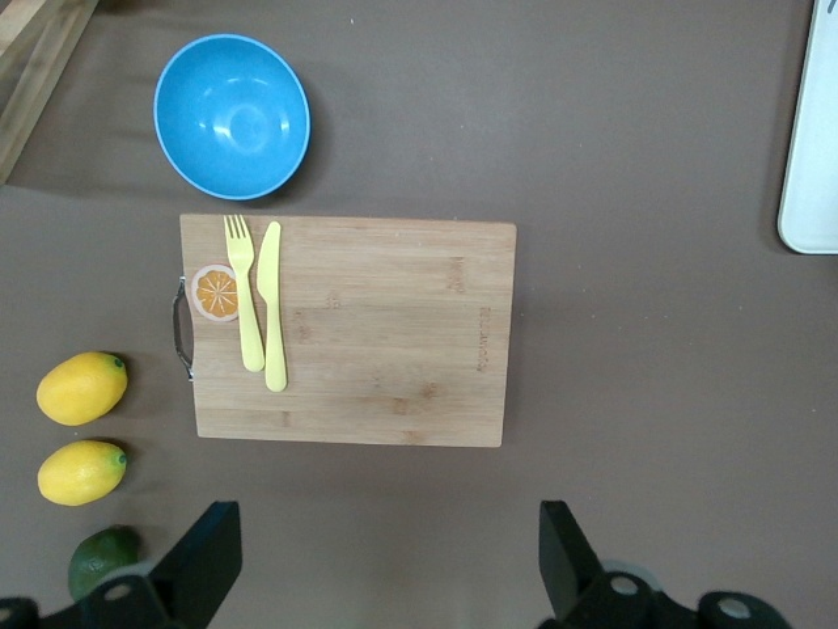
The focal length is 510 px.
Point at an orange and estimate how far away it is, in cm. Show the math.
Location: (214, 295)
Edge pixels: (214, 265), (214, 320)
Size in the image = 320 - 265 = 55 px
Actual size ~ 5.5 cm
Depth = focal length * actual size / size in the image = 510 * 5.5 / 55 = 51.0 cm
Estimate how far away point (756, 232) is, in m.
0.505
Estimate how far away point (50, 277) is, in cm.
51.8
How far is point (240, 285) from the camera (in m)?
0.500
